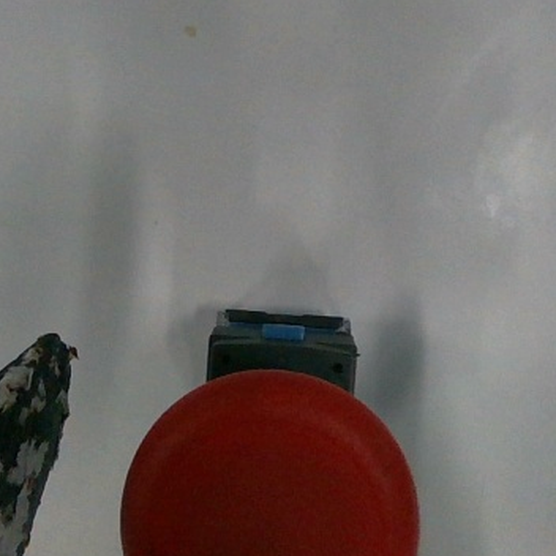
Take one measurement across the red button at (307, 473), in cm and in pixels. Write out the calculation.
Physical span ≈ 3.6 cm
Opposite edges: (128, 473), (409, 473)
Span in the image = 409 − 128 = 281 px
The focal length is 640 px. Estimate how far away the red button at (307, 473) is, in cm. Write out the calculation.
Distance = focal length × physical span / span in the image = 640 × 3.6 / 281 = 8.2 cm
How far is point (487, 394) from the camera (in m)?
0.15
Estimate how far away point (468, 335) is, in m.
0.15
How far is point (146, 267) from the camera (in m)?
0.15
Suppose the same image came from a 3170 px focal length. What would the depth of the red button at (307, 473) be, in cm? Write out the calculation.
Distance = focal length × physical span / span in the image = 3170 × 3.6 / 281 = 40.6 cm
